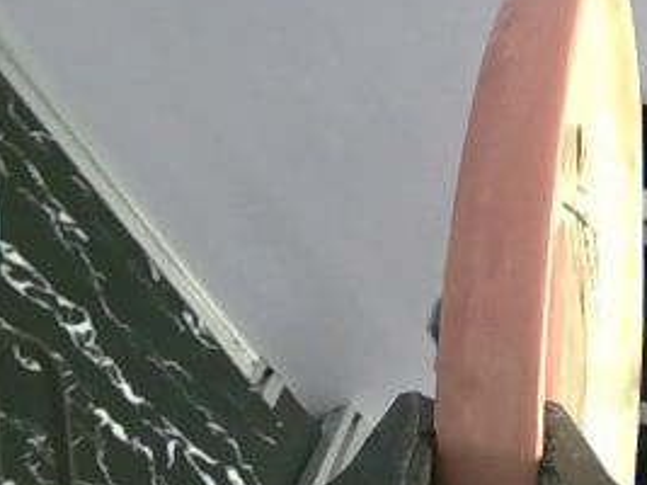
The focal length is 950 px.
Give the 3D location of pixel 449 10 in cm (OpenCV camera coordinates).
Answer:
(9.8, -17.9, 73.5)

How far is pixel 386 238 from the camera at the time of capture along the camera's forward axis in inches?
32.72

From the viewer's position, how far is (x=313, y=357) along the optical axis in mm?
907

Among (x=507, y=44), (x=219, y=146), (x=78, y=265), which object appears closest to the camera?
(x=507, y=44)

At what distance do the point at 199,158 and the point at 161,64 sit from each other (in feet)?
0.274

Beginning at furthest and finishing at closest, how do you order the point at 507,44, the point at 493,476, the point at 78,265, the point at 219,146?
the point at 219,146
the point at 78,265
the point at 507,44
the point at 493,476

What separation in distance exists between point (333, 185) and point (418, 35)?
15.0 centimetres

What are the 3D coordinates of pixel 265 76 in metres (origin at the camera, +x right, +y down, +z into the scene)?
(-0.044, -0.135, 0.799)

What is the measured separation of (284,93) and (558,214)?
694 mm

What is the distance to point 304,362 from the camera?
2.971 ft

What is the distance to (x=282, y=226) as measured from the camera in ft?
2.799

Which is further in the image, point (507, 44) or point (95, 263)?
point (95, 263)

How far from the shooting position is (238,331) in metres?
0.873

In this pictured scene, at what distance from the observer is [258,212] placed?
2.800 feet

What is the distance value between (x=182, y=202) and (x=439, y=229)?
22.7 cm

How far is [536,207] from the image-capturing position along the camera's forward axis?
0.386 ft

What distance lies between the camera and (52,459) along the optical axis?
60.9 cm

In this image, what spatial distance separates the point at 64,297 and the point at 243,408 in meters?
0.177

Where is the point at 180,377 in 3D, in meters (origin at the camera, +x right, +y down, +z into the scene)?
(-0.106, 0.103, 0.746)

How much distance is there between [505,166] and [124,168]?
75.6 cm

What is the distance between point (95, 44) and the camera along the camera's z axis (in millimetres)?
828

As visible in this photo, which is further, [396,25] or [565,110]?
[396,25]

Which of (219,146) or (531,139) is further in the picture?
(219,146)
